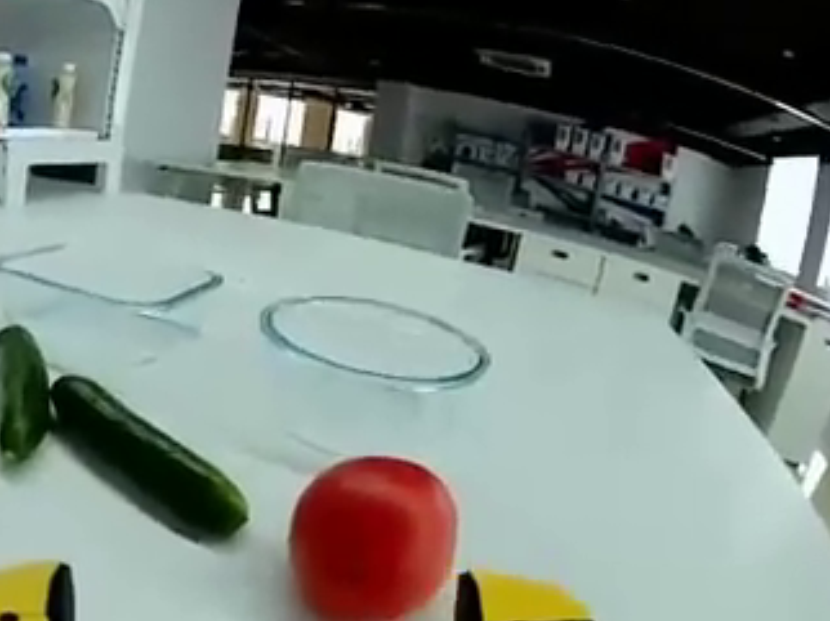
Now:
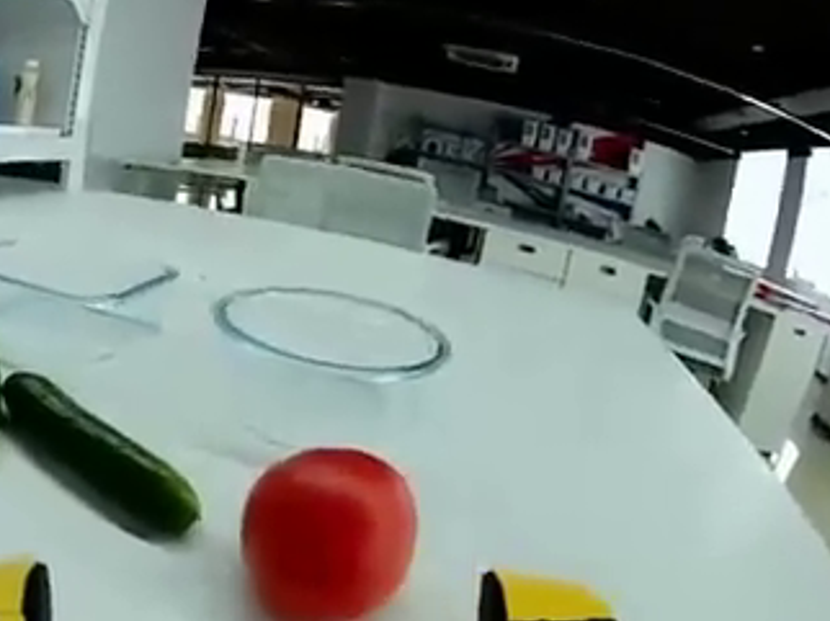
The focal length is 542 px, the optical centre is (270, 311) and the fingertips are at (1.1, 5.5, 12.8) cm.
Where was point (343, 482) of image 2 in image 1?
[388, 489]
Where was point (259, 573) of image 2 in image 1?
[304, 575]
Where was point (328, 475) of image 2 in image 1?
[374, 482]
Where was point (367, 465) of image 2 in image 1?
[410, 473]
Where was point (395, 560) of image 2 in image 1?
[435, 565]
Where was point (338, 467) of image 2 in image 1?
[384, 475]
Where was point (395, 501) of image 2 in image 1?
[436, 508]
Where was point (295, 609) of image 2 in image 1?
[338, 610]
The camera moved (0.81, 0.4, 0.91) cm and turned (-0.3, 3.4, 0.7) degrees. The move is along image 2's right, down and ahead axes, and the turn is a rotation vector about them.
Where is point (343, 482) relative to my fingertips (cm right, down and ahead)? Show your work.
Same point in image 1: (388, 489)
Lens distortion: too large to triangulate
Depth ≈ 19.5 cm
Right of the camera ≈ 2.8 cm
Down from the camera ≈ 6.4 cm
Offset = (right, down, depth) - fingertips = (2.8, 6.4, 19.5) - (1.1, 5.5, 12.8) = (1.7, 0.9, 6.7) cm
Would the fingertips close on that exact spot? no
